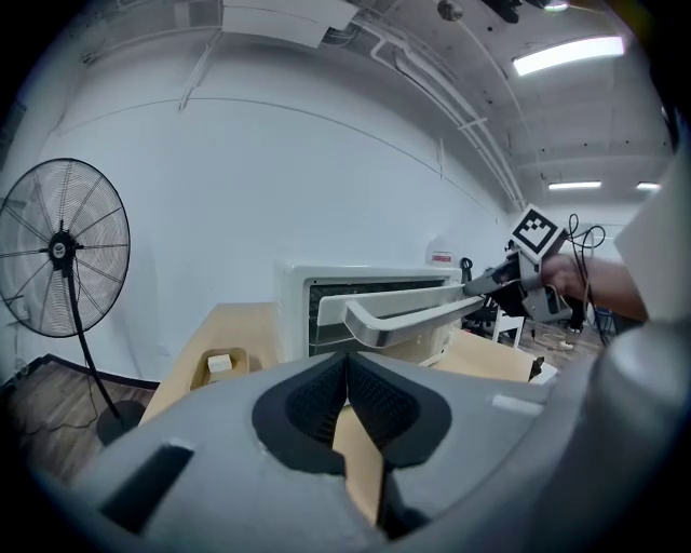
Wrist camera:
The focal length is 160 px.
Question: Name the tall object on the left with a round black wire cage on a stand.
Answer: It is a pedestal fan.

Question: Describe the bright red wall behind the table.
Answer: The wall behind the table is white, not red.

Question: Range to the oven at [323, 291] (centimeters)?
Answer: 21.0 cm

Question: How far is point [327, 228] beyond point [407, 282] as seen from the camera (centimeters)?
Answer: 83.8 cm

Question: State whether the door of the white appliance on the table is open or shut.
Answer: Partly open

